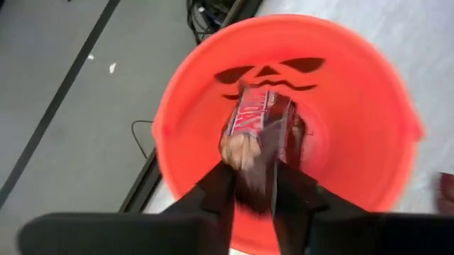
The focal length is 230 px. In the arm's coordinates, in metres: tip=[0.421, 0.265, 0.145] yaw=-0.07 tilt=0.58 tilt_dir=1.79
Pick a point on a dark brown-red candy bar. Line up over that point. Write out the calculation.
Dark brown-red candy bar: pixel (259, 124)
Spot straight below the gripper: (250, 169)
Error right in the picture ≈ 0.006 m
Error up in the picture ≈ 0.017 m
Picture right, in the arm's axes = (cos(yaw), sin(yaw)) = (cos(-0.07), sin(-0.07)) = (0.998, -0.070)
Picture up, in the arm's axes = (-sin(yaw), cos(yaw)) = (0.070, 0.998)
Move = error right · picture right + error up · picture up = 0.006 · (0.998, -0.070) + 0.017 · (0.070, 0.998) = (0.007, 0.017) m
Goal = tip + move = (0.421, 0.265) + (0.007, 0.017) = (0.428, 0.282) m
Length of the move = √(0.007² + 0.017²) = 0.018 m
Lined up before moving (within 0.02 m)? 0.018 < 0.02, so yes
